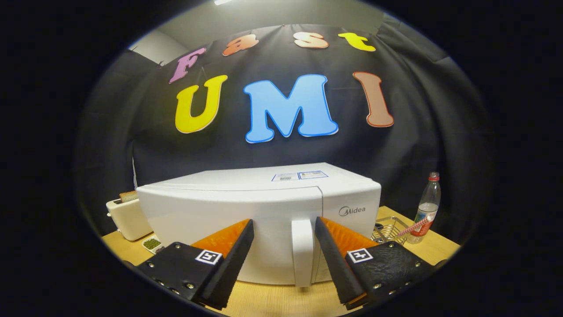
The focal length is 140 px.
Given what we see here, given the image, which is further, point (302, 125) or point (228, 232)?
point (302, 125)

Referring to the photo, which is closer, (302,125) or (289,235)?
(289,235)

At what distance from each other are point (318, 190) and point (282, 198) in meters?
0.039

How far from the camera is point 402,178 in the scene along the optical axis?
45.7 cm

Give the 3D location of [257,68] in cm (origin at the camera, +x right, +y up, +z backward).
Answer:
(-11.9, 46.3, -47.5)

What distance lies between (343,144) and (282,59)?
489 mm

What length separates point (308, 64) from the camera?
452mm

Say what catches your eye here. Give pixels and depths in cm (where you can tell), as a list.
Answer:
- wooden table (272, 300)
- striped straw-like stick (415, 226)
- clear bottle (429, 204)
- toaster (127, 218)
- wire basket (391, 229)
- microwave (259, 207): 13.7 cm

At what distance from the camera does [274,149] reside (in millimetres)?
482

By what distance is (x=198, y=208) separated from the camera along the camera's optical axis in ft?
0.462

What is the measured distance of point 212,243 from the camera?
0.084 m

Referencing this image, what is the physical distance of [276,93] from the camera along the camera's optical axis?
0.466m

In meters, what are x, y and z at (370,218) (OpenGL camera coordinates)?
(0.099, -0.072, -0.136)

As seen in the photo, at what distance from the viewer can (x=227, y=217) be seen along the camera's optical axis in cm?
14.0

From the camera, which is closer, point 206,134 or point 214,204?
point 214,204

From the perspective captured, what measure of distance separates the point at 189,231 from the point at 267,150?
38.2cm

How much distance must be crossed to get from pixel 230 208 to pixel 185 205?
6.7 centimetres

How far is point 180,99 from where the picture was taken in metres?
0.503
